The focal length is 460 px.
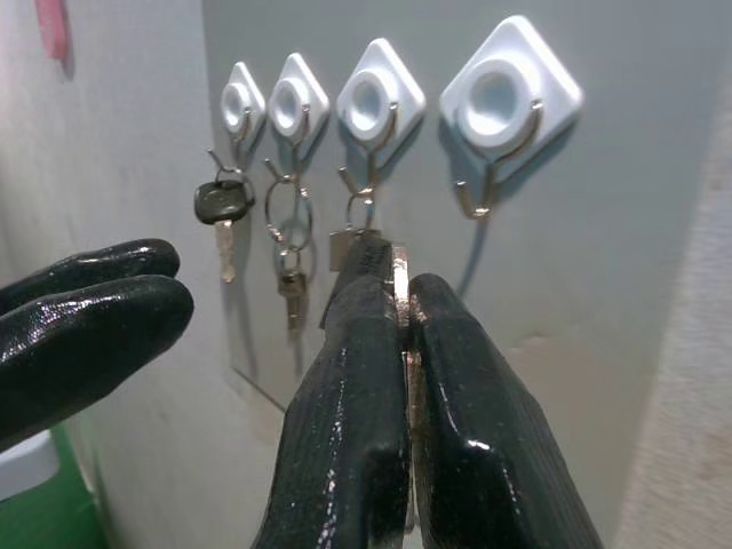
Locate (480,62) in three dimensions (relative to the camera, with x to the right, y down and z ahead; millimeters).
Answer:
(38, -68, 152)

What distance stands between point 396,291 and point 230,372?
324 mm

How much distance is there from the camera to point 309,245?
25.5 centimetres

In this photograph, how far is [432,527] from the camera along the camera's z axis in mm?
65

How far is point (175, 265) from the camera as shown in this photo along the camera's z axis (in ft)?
0.568

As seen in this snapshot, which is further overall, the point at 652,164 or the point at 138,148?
the point at 138,148

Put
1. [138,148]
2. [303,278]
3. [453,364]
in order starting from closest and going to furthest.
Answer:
[453,364] → [303,278] → [138,148]

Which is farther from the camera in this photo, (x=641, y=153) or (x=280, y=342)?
(x=280, y=342)

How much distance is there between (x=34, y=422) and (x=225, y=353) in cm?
26.5

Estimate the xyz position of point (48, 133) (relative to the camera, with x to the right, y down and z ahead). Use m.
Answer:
(-0.529, -0.226, 0.770)

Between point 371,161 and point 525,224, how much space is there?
7.9cm

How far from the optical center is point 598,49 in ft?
0.428

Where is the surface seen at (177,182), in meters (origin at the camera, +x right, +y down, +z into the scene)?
(-0.160, -0.074, 0.395)

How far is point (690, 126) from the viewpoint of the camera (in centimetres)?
11.8

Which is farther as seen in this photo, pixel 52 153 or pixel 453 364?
pixel 52 153

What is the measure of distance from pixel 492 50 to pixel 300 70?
11.0 centimetres

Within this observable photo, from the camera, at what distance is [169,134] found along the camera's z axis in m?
0.389

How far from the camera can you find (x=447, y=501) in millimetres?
61

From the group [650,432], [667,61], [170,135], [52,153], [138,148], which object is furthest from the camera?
[52,153]

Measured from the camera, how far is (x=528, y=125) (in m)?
0.143

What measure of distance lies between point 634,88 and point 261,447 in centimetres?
33.8

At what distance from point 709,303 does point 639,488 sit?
0.212 feet

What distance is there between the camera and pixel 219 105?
0.310 metres
